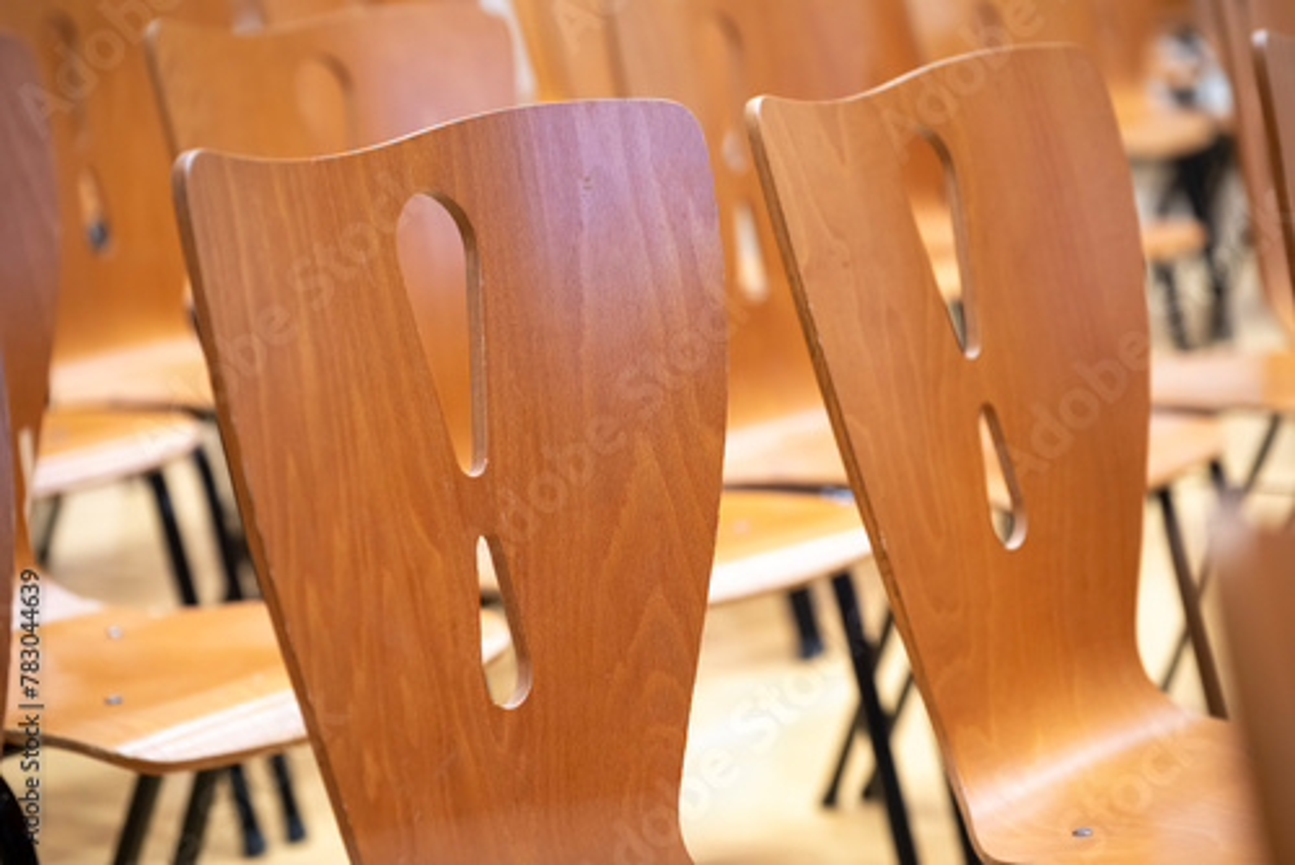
From the lens, the black metal leg at <1192, 607> is about 2.54 metres away.
